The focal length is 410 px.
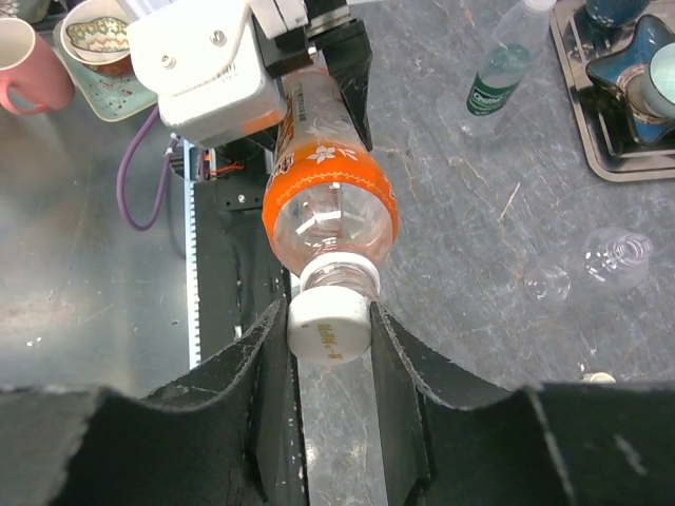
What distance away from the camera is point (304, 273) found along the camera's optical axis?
0.155 metres

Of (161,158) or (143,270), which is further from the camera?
(161,158)

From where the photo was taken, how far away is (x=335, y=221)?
0.163 metres

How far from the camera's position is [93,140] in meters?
0.605

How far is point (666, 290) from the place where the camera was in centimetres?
53.1

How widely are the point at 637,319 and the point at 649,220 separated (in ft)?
0.462

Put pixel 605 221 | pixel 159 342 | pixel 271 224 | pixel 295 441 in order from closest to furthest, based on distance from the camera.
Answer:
pixel 271 224 < pixel 295 441 < pixel 159 342 < pixel 605 221

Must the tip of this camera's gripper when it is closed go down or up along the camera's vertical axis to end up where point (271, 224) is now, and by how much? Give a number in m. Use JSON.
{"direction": "up", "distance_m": 0.033}

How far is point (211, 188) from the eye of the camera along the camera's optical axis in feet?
1.903

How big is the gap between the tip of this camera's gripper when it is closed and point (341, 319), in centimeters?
1.9

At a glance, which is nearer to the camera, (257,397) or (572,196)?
(257,397)

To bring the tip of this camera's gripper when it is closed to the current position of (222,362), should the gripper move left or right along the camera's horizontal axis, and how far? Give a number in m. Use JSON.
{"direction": "left", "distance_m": 0.023}

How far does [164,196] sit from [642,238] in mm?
569

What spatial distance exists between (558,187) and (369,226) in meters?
0.511

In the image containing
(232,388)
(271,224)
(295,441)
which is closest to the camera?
(232,388)

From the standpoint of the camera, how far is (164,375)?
513 mm

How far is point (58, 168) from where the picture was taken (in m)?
0.595

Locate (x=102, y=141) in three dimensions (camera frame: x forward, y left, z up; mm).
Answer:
(604, 344, 166)

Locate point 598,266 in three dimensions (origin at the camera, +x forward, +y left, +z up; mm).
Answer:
(401, -258, -12)

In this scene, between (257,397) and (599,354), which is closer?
(257,397)

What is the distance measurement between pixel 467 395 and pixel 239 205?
0.525 m

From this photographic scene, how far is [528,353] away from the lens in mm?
513

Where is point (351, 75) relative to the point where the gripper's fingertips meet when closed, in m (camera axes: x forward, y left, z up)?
(0.058, -0.010, 0.111)

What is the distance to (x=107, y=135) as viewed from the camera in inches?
23.88

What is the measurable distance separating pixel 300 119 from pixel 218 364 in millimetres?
154

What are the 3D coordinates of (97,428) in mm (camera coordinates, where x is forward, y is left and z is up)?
(33, 19, -14)

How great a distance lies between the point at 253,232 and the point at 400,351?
0.486 meters
